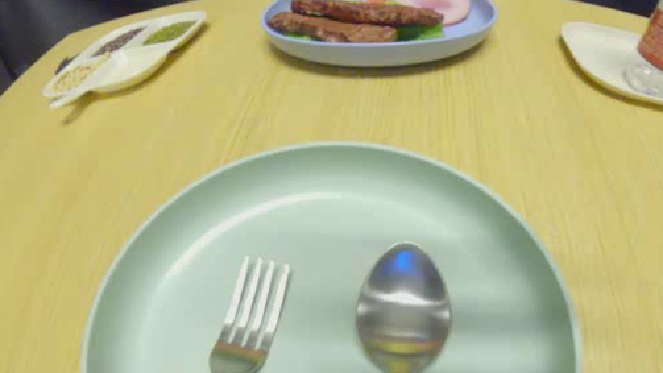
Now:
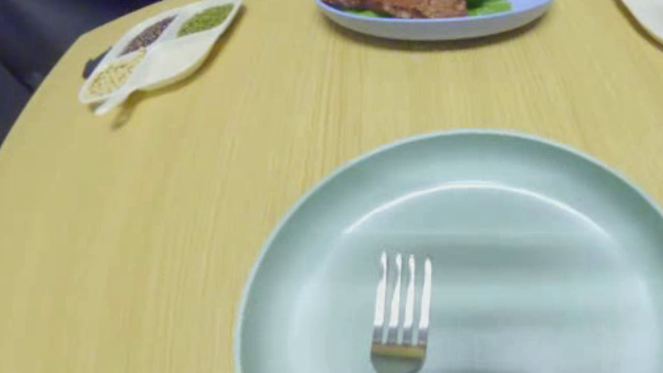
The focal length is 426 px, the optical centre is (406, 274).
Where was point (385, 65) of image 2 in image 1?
[307, 86]
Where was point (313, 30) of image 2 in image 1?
[256, 50]
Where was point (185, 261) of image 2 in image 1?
[83, 248]
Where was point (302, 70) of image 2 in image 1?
[233, 86]
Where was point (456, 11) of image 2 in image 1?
[382, 38]
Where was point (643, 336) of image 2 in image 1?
[503, 365]
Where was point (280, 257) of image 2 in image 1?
[149, 247]
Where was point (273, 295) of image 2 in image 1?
[137, 283]
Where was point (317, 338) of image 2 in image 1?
[168, 329]
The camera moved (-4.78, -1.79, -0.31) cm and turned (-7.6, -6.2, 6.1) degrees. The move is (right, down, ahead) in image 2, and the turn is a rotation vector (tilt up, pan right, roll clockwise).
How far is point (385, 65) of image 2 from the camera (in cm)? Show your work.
Match in image 1: (307, 86)
Lens distortion: too large to triangulate
Depth by eye ≈ 26.8 cm
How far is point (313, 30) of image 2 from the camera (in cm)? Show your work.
Match in image 1: (256, 50)
Lens distortion: too large to triangulate
Depth by eye ≈ 29.8 cm
